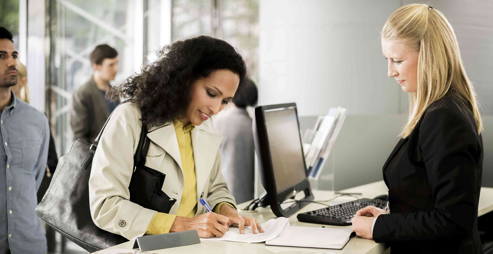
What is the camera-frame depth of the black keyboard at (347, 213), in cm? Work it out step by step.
Edges: (300, 221), (386, 201)
Actual size across the view ≈ 35.9 cm
Size in pixels = √((386 - 300)² + (221 - 201)²) = 88 px
Focal length ≈ 420 px
Distance from the camera = focal length · actual size / size in pixels = 420 · 35.9 / 88 = 171.3 cm
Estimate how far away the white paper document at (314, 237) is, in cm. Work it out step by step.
Edges: (266, 241), (344, 245)
Actual size across the view ≈ 25.3 cm
Size in pixels = √((344 - 266)² + (245 - 241)²) = 78 px
Distance from the camera = focal length · actual size / size in pixels = 420 · 25.3 / 78 = 136.2 cm
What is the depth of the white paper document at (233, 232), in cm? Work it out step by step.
Edges: (201, 240), (289, 223)
Actual size across the view ≈ 30.2 cm
Size in pixels = √((289 - 201)² + (240 - 223)²) = 90 px
Distance from the camera = focal length · actual size / size in pixels = 420 · 30.2 / 90 = 140.9 cm
